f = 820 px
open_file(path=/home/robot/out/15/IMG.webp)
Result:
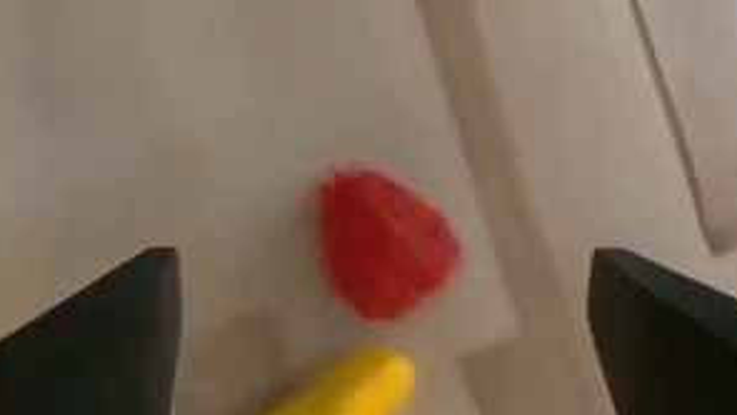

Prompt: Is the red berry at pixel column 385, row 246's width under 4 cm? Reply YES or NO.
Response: YES

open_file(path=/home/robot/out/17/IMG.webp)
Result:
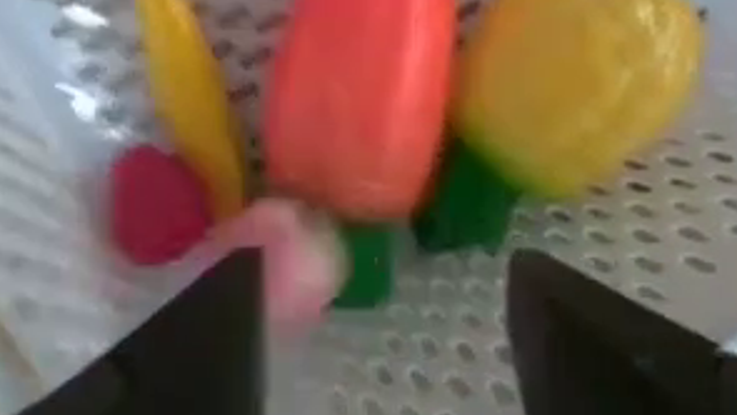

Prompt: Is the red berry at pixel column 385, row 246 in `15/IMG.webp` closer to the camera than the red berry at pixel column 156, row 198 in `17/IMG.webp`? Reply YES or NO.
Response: YES

